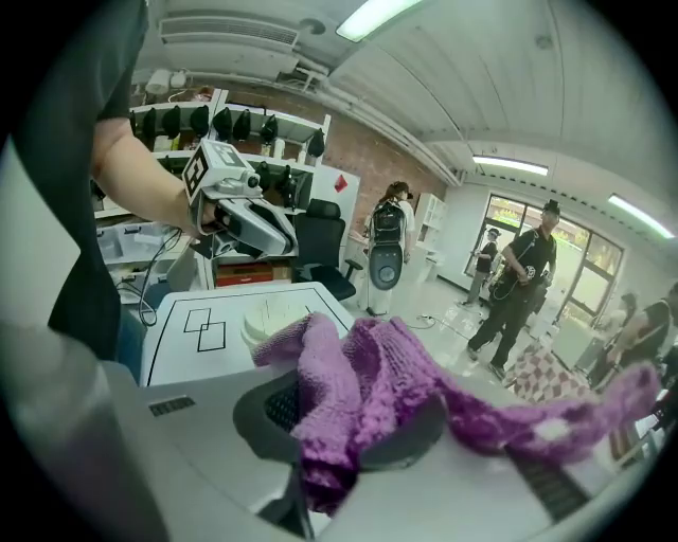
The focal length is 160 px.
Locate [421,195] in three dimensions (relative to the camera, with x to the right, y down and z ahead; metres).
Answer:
(1.929, -1.876, 3.418)

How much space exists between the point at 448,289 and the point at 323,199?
3.661 metres

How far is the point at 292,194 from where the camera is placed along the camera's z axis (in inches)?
55.32

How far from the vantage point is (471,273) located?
3.766 meters

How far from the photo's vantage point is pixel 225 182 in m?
0.163

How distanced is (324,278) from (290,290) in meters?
0.977

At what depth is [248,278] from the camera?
5.885 ft

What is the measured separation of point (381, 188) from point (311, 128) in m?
1.888

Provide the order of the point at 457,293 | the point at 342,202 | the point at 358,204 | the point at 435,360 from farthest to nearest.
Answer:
1. the point at 457,293
2. the point at 358,204
3. the point at 342,202
4. the point at 435,360

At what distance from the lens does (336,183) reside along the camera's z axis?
169.5 cm

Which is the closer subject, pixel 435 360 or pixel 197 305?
pixel 197 305

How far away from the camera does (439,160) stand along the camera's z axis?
266.7cm

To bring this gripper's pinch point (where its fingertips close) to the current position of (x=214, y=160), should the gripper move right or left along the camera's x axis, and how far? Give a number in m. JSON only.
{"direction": "left", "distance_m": 0.151}

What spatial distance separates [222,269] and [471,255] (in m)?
5.492

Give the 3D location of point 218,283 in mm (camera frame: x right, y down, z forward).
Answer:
(-1412, 115, 1604)

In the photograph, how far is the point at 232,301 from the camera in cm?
48.1

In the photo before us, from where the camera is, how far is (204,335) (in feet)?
1.081

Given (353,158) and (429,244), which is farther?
(429,244)

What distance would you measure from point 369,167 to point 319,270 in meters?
2.123

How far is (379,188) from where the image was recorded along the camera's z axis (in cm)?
280.4

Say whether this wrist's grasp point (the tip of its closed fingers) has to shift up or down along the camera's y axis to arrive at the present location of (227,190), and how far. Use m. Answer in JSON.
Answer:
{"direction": "up", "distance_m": 0.159}

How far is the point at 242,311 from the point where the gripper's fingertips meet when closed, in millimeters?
463

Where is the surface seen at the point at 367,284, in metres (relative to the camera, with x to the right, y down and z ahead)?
(0.331, 0.139, 2.009)

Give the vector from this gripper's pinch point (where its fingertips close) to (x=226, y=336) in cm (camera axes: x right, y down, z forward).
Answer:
(-29.0, 11.0, 24.4)

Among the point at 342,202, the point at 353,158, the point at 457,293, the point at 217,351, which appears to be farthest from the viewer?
the point at 457,293

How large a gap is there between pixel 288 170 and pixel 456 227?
178.99 inches

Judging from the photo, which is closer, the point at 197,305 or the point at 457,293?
the point at 197,305
